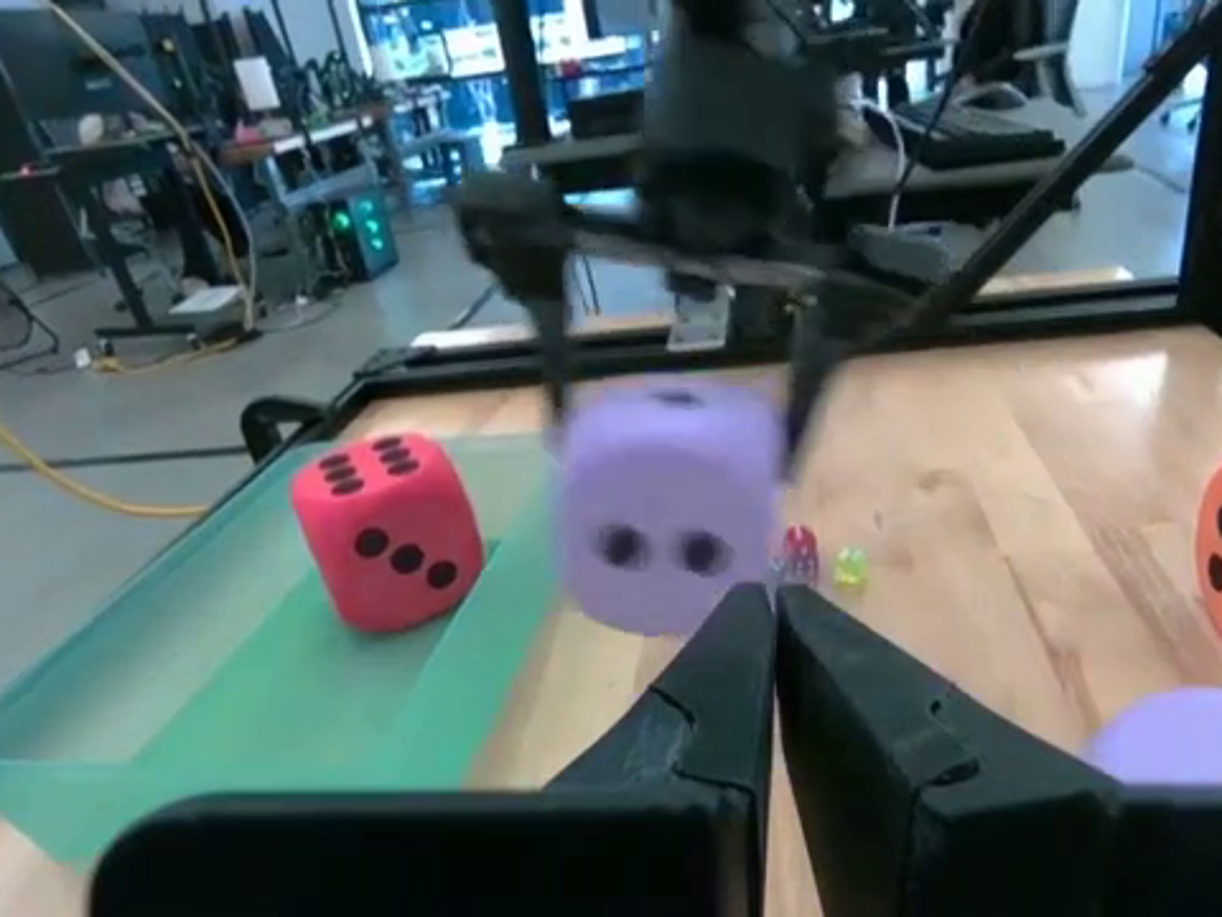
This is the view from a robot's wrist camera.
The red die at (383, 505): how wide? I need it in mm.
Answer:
79
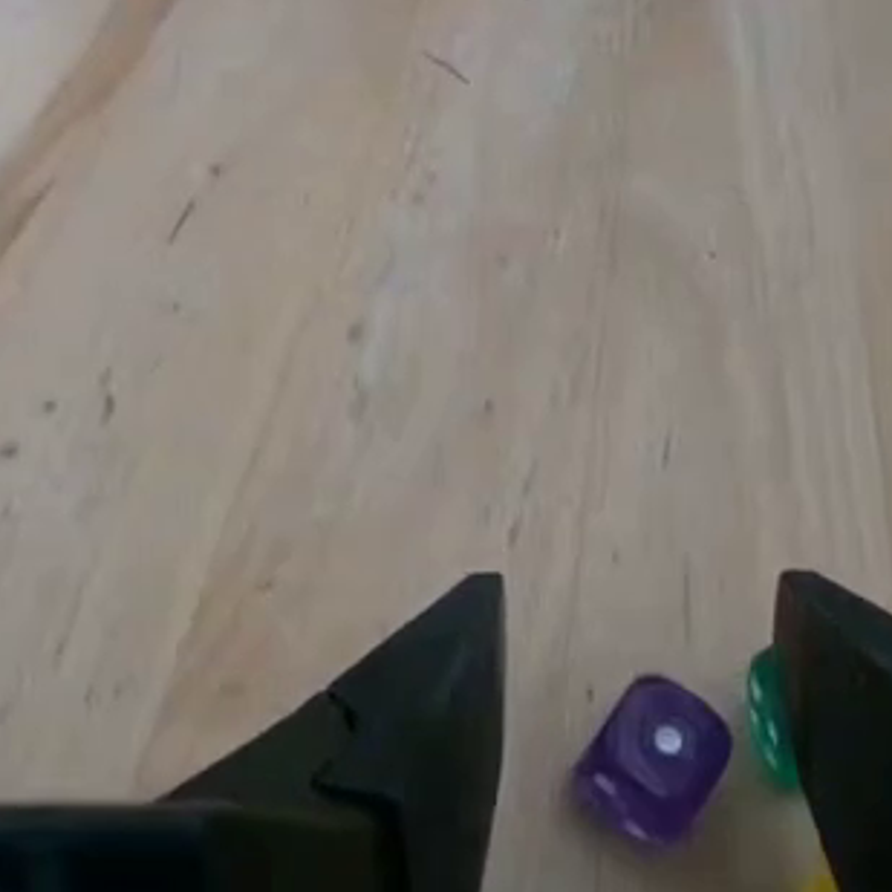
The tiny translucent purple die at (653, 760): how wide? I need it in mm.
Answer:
14
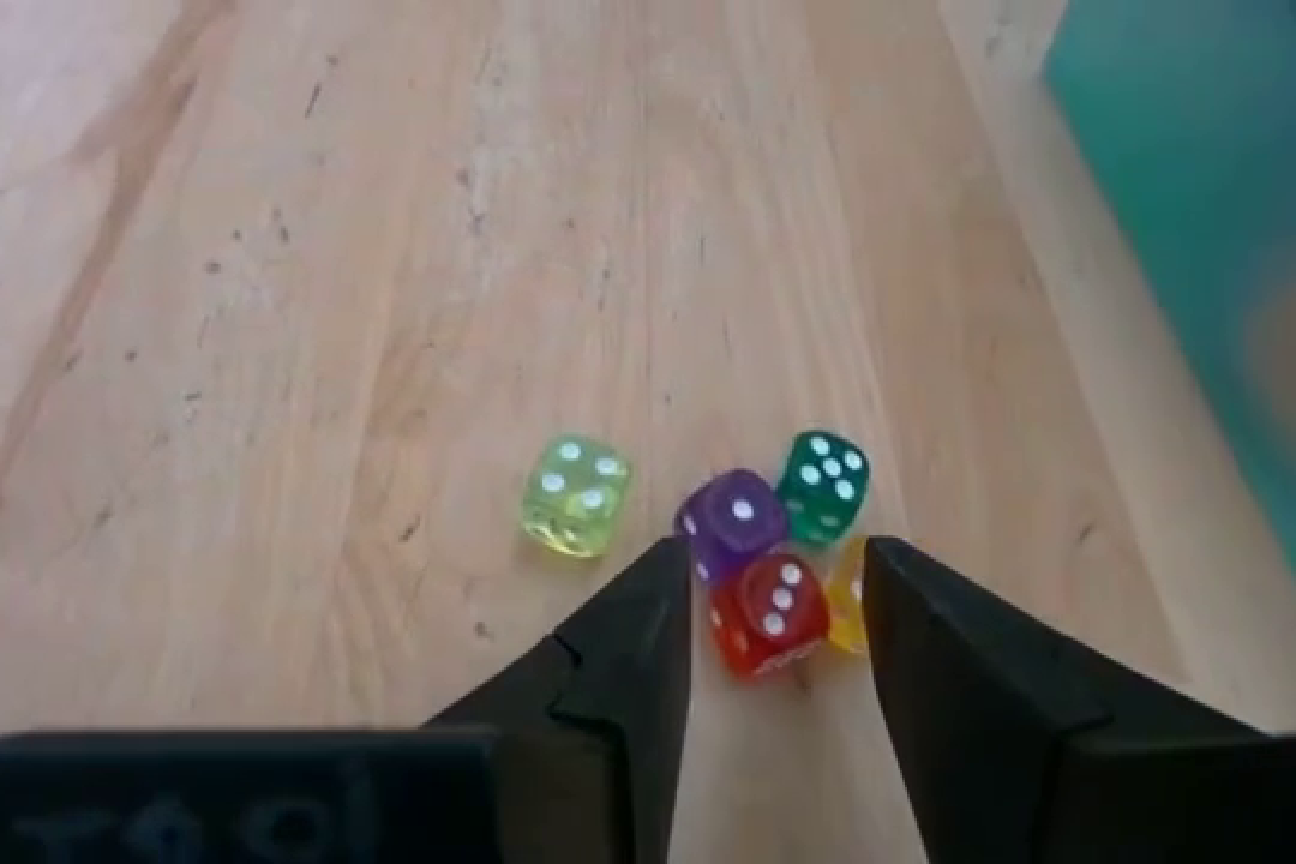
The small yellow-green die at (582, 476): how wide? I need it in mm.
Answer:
14
